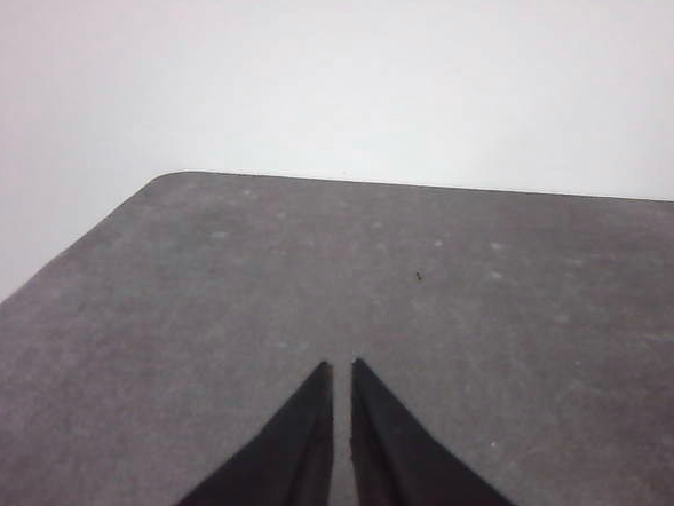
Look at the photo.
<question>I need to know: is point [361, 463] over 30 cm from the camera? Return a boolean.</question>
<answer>False</answer>
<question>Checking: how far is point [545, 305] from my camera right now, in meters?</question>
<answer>Roughly 0.460 m.</answer>
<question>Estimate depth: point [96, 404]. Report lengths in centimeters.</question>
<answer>32.4 cm.</answer>
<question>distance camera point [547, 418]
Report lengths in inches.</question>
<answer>It's about 13.1 in away.</answer>
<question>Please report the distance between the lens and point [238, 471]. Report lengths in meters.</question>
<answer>Depth: 0.078 m.</answer>
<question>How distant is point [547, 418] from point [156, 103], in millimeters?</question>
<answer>That's roughly 612 mm.</answer>
